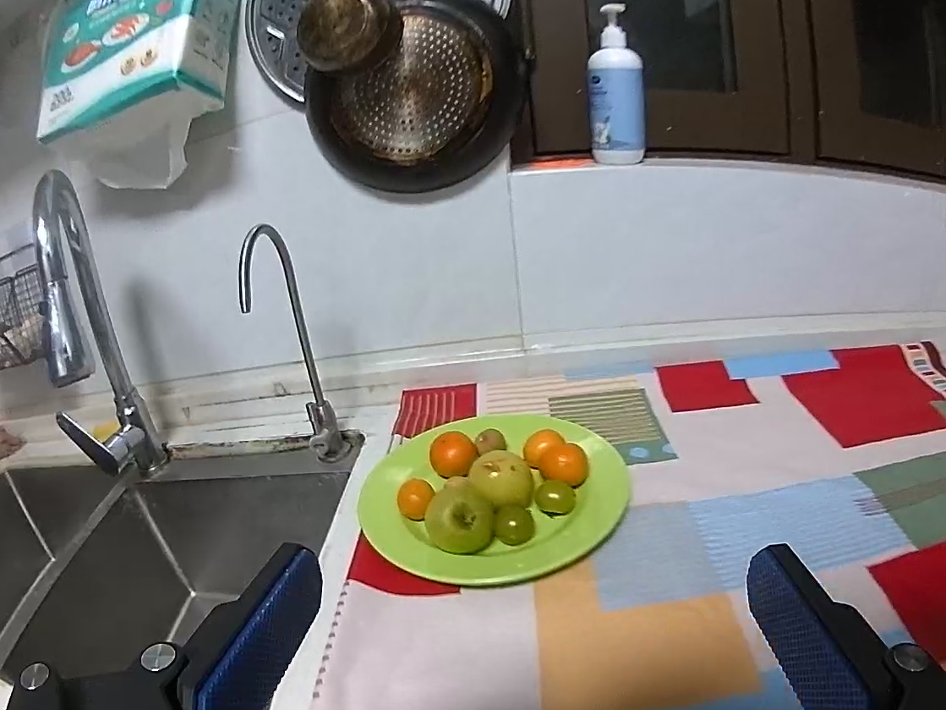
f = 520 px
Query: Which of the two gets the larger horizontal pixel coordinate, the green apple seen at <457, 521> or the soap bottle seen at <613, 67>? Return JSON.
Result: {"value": "the soap bottle"}
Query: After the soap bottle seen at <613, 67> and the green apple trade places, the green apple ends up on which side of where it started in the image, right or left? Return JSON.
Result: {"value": "right"}
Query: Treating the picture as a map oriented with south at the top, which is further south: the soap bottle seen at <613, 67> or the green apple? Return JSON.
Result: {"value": "the soap bottle"}
